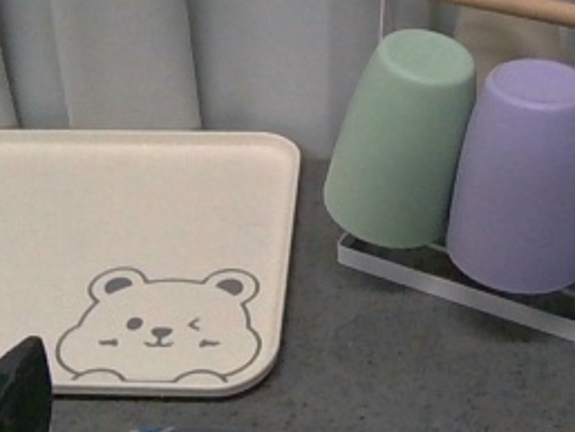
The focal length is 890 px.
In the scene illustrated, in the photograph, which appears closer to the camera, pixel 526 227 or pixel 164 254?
pixel 526 227

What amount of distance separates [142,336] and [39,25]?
275 millimetres

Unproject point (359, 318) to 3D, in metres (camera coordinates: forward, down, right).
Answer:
(0.537, 0.061, 0.043)

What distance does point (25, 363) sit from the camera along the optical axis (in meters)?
0.096

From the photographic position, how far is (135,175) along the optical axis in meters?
0.675

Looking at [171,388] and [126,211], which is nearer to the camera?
[171,388]

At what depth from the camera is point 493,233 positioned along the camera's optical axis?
0.456 m

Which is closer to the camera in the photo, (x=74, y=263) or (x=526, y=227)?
(x=526, y=227)

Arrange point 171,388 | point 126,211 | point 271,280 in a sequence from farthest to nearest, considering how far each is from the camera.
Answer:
point 126,211 > point 271,280 > point 171,388

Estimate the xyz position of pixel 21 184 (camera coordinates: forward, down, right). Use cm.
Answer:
(66.7, -2.4, -19.6)

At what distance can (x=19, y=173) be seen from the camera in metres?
0.682

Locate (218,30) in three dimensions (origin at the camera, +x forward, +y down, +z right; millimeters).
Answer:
(663, -139, -51)

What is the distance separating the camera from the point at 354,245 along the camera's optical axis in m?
0.572

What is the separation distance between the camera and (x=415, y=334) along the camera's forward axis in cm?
52.4

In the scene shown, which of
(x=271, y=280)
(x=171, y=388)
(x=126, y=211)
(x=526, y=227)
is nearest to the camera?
(x=526, y=227)

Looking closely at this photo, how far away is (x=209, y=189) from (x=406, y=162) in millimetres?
222

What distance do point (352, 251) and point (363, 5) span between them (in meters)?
0.172

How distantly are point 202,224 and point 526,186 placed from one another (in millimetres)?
257

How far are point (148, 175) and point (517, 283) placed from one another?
12.38 inches

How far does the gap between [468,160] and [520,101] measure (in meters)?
0.047

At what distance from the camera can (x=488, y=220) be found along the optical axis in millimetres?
454

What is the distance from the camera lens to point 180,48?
658 millimetres

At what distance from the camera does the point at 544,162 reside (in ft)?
1.395
